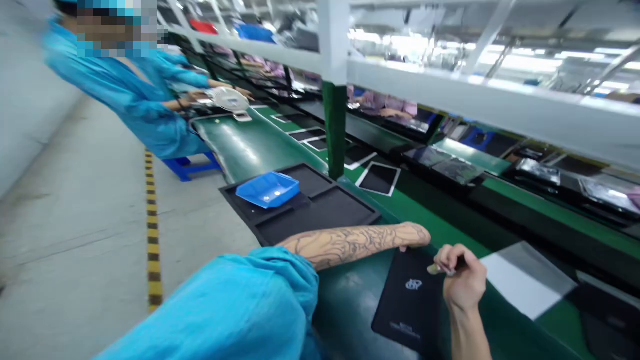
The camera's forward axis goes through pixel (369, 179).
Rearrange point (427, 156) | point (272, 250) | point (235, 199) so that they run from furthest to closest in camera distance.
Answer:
1. point (427, 156)
2. point (235, 199)
3. point (272, 250)

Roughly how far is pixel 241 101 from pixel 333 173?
0.93 meters

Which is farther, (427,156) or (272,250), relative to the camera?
(427,156)

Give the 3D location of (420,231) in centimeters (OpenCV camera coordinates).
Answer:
(10.8, 14.8, 33.3)

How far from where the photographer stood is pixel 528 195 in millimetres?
717

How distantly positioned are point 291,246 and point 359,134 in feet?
4.23

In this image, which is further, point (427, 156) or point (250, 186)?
point (427, 156)

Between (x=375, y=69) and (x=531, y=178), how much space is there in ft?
3.09

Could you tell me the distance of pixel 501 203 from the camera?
65.0cm

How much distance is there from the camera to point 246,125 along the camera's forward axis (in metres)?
0.95

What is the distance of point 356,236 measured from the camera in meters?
0.25

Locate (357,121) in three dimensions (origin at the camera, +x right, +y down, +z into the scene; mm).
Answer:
(-103, -631, 1282)

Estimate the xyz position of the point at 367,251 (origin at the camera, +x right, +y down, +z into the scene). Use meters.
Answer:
(-0.004, 0.156, 0.253)

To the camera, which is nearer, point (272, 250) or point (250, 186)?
point (272, 250)

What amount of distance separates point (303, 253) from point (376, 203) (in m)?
0.35

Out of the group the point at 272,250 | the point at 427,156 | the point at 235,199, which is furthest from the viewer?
the point at 427,156

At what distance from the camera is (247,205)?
1.603 feet

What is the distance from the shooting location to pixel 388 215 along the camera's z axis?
503mm

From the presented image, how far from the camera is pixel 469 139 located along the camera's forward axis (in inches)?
98.50

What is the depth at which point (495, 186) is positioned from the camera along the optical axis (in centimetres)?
73.0

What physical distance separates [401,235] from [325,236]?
0.482 ft

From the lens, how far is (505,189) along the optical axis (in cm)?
72.0

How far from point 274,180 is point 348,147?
0.42m
